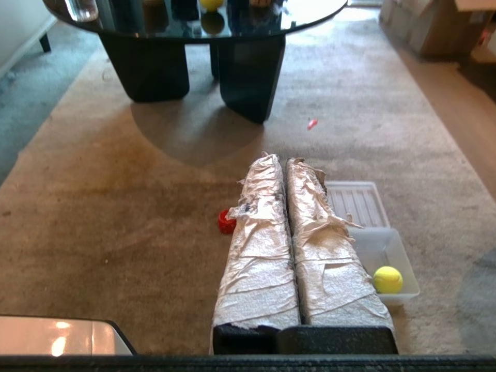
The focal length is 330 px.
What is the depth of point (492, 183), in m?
1.10
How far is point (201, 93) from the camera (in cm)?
140.1
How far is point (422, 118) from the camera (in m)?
1.33
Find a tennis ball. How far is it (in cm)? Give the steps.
Position in the image: (389, 282)
Endpoints: (388, 266), (388, 293)
Size in the image = 293 - 266 = 27 px
Real size: about 6.3 cm
Distance = focal length * real size / size in the image = 330 * 6.3 / 27 = 77.0 cm
